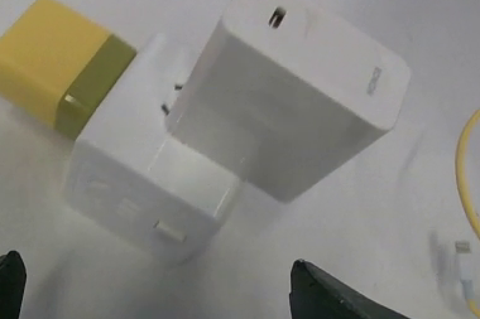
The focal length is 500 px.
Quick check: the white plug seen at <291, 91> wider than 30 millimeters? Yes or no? Yes
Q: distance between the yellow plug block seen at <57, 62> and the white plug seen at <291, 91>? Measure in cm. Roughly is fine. Approximately 9 centimeters
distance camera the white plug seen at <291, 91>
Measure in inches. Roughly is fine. Approximately 5 inches
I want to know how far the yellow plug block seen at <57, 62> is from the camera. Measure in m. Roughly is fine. Approximately 0.18 meters
